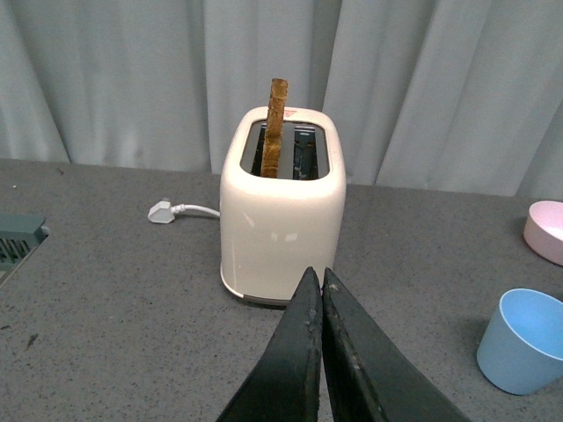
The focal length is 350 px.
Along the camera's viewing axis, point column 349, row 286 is 45 cm out.
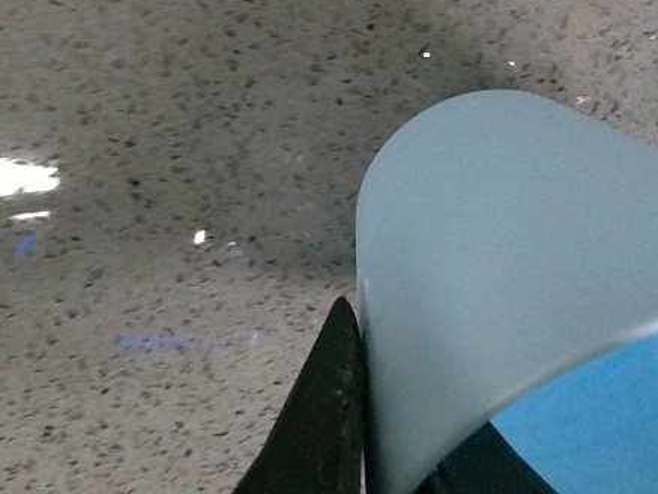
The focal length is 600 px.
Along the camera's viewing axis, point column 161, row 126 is 14 cm out.
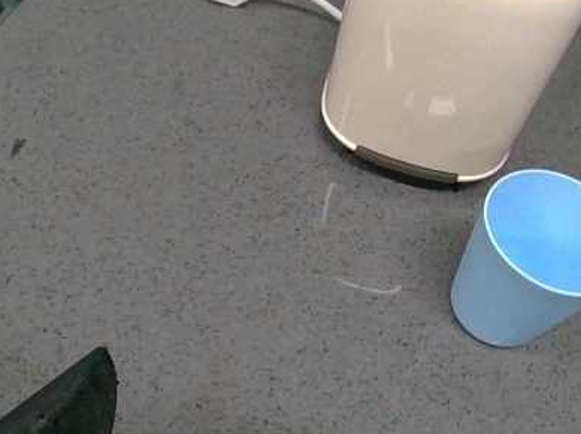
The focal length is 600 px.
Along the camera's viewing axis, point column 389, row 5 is 33 cm out.
